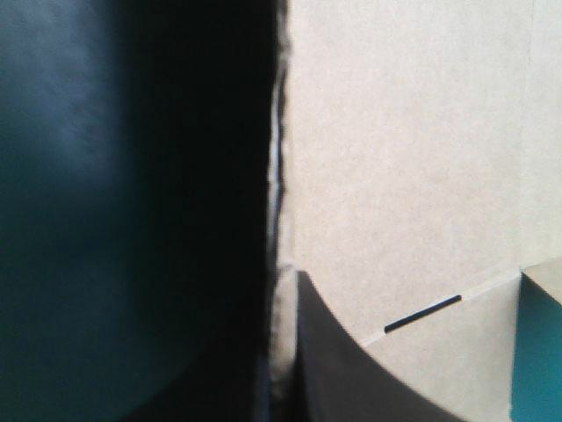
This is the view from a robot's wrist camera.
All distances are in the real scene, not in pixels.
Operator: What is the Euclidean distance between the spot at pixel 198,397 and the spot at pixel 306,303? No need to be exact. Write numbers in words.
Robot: four centimetres
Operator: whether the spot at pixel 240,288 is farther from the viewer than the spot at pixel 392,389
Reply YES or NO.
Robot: YES
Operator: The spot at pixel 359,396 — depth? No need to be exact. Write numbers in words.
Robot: six centimetres
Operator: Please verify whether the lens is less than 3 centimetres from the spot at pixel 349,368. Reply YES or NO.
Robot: NO
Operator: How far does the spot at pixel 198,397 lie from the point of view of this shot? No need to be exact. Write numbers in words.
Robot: six centimetres
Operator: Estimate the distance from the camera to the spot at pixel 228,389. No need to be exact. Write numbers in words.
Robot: seven centimetres
